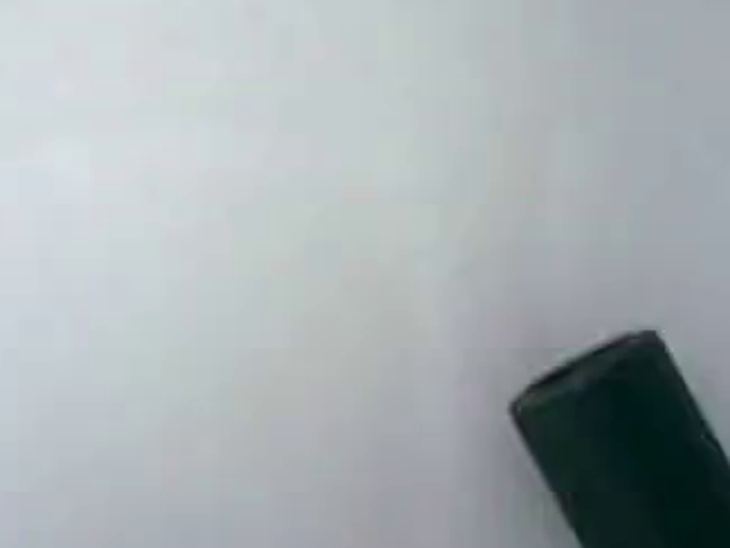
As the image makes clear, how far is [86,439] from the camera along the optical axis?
239 mm

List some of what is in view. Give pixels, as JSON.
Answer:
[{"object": "black sleeve", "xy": [661, 515]}]

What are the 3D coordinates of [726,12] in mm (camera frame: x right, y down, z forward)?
(82, -59, 238)

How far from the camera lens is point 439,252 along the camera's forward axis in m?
0.239

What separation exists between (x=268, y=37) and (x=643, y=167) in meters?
0.092

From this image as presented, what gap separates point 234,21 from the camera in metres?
0.233

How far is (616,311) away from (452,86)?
0.213 feet

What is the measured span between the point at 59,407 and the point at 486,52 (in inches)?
5.15

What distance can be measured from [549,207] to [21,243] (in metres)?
0.124

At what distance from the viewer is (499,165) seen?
0.781 feet

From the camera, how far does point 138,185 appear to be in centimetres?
23.5

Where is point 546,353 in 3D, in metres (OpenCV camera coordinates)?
(0.043, 0.019, 0.242)

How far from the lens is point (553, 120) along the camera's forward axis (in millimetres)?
238

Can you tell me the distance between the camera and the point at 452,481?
244mm

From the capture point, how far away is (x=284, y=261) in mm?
238
